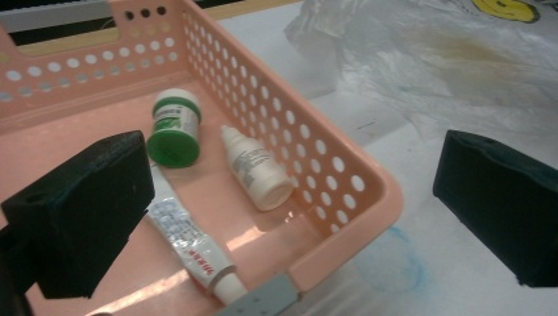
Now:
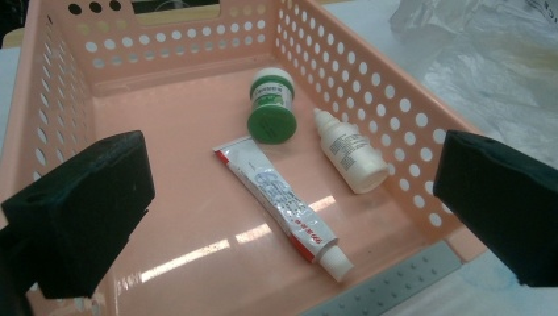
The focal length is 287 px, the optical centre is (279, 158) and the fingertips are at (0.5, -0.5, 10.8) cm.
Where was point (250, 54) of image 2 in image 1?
[165, 73]
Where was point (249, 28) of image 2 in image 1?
[157, 47]
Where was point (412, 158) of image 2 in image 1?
[307, 170]
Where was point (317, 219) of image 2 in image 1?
[212, 246]
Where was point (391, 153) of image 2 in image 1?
[291, 165]
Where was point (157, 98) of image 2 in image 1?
[64, 130]
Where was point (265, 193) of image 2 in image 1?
[159, 225]
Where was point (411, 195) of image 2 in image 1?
[314, 207]
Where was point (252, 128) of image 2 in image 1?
[153, 154]
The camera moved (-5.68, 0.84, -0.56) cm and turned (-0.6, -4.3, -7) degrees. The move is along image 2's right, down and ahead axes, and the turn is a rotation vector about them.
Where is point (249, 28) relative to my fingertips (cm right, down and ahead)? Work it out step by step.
In image 1: (157, 47)
Lens distortion: small
Corrected for the turn = (157, 47) rotated by (0.6, 4.3, 7) degrees = (195, 34)
Parallax in x = 195 − 249 = -54 px
Pixels from centre = 195 − 279 = -84 px
Depth = (focal length × move right − pixels from centre × move ahead) / parallax = (287 × (-5.68) − (-84) × (-0.56)) / (-54) = (-1630.16 − 47.04) / (-54) = -1677.2 / (-54) = 31.1 cm
Right of the camera = (x − centre x) × depth / focal length = (249 − 279) × 31.1 / 287 = -3.3 cm
Down from the camera = (y − centre y) × depth / focal length = (28 − 158) × 31.1 / 287 = -14.1 cm
Offset = (right, down, depth) − fingertips = (-3.3, -14.1, 31.1) − (0.5, -0.5, 10.8) = (-3.8, -13.6, 20.3) cm
Between the fingers? no
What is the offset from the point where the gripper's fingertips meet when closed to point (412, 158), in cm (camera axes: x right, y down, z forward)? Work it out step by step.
In image 1: (307, 170)
Lens distortion: small
Corrected for the turn = (307, 170) rotated by (0.6, 4.3, 7) degrees = (327, 172)
Parallax in x = 327 − 412 = -85 px
Pixels from centre = 327 − 279 = 48 px
Depth = (focal length × move right − pixels from centre × move ahead) / parallax = (287 × (-5.68) − 48 × (-0.56)) / (-85) = (-1630.16 − (-26.88)) / (-85) = -1603.28 / (-85) = 18.9 cm
Right of the camera = (x − centre x) × depth / focal length = (412 − 279) × 18.9 / 287 = 8.8 cm
Down from the camera = (y − centre y) × depth / focal length = (158 − 158) × 18.9 / 287 = 0.0 cm
Offset = (right, down, depth) − fingertips = (8.8, 0.0, 18.9) − (0.5, -0.5, 10.8) = (8.3, 0.5, 8.1) cm
Between the fingers? no
